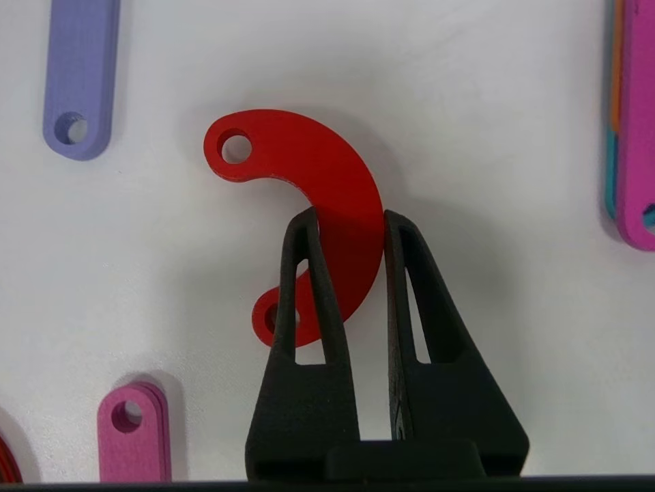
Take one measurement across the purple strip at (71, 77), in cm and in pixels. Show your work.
True size ≈ 2.0 cm
Opposite edges: (46, 76), (115, 81)
Size in pixels = sqrt((115 - 46)^2 + (81 - 76)^2) = 69 px
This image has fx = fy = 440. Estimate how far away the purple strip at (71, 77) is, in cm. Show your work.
Distance from the camera = focal length * true size / size in pixels = 440 * 2.0 / 69 = 12.8 cm
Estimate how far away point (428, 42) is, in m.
0.14
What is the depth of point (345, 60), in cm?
13.6
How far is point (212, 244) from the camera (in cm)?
13.3
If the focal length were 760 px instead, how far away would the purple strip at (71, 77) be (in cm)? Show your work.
Distance from the camera = focal length * true size / size in pixels = 760 * 2.0 / 69 = 22.0 cm
